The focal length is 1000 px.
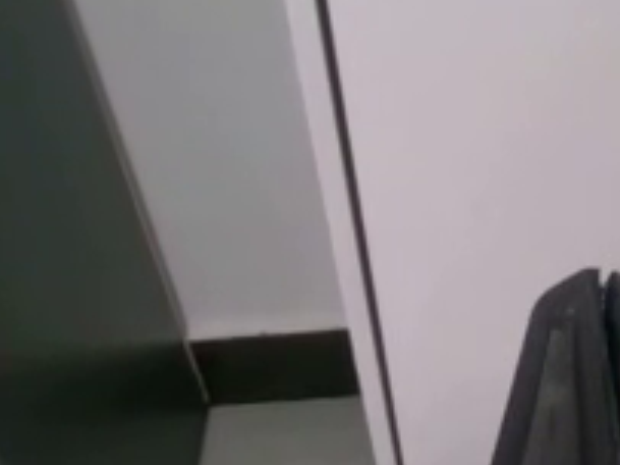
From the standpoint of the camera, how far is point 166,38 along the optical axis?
0.55 metres

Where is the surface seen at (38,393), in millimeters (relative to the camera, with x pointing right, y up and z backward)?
(-114, -70, -458)

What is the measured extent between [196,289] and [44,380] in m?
0.20

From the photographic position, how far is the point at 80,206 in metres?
0.53

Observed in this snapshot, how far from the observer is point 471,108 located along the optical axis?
0.30 metres

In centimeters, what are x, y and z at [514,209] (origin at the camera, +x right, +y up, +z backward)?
(6.7, 0.8, -32.0)

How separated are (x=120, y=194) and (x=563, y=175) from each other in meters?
0.33

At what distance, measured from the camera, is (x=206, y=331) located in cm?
67.8

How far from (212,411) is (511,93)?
1.558 feet

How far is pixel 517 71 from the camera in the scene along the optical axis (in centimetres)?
29.0

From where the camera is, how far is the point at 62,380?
1.588 feet

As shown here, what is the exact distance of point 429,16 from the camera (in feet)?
0.93

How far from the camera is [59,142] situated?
511 millimetres

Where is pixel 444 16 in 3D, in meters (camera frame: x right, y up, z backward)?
(0.038, 0.060, -0.282)

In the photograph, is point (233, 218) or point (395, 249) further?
point (233, 218)

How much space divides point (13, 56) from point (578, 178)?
267mm

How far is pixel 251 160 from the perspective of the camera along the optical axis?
23.43 inches

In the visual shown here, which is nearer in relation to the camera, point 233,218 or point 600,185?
point 600,185

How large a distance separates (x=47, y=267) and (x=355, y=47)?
9.38 inches

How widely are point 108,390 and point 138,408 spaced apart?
47 millimetres
